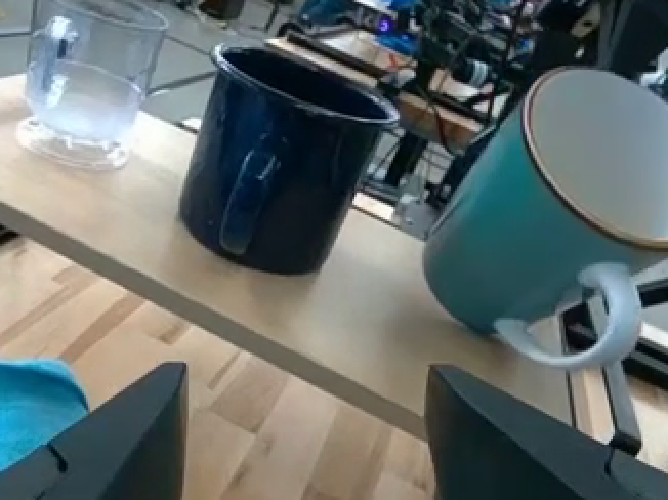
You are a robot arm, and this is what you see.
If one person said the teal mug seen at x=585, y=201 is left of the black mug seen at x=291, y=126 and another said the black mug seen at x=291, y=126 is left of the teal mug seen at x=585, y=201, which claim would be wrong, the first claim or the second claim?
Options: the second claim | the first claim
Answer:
the first claim
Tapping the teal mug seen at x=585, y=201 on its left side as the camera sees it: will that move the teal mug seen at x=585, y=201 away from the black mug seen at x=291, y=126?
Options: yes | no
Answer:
yes
